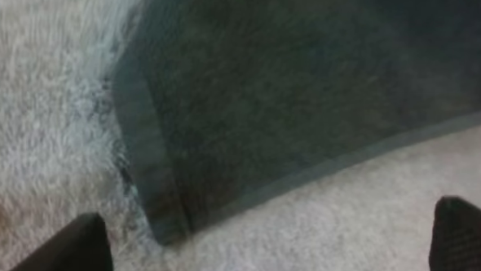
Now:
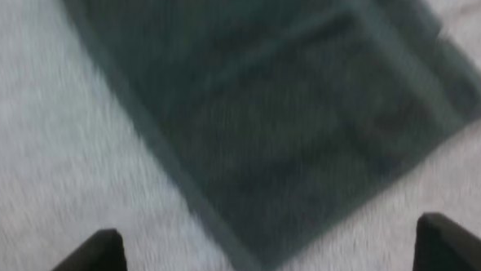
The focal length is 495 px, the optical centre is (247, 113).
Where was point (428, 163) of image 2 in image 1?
[449, 149]
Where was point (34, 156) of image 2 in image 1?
out of view
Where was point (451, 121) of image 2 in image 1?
[478, 90]
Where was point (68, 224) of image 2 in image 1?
out of view
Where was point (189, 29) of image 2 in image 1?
out of view
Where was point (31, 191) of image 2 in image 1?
out of view
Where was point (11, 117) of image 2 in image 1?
out of view
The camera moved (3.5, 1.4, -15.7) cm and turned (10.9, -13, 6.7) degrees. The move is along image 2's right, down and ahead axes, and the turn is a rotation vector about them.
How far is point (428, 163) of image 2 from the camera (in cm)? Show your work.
Match in image 1: (449, 149)
Lens distortion: small
With the camera's turn undone = (449, 149) rotated by (-10.9, 13, -6.7) degrees = (615, 222)
Parallax in x = 615 - 428 = 187 px
Pixels from centre = 615 - 247 = 368 px
Depth = (focal length * move right - pixels from centre * move ahead) / parallax = (495 * 3.5 - 368 * (-15.7)) / 187 = (1732.5 - (-5777.6)) / 187 = 7510.1 / 187 = 40.2 cm
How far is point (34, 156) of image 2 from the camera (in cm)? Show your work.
Match in image 1: out of view, so can't triangulate
Estimated depth ~ 31.9 cm
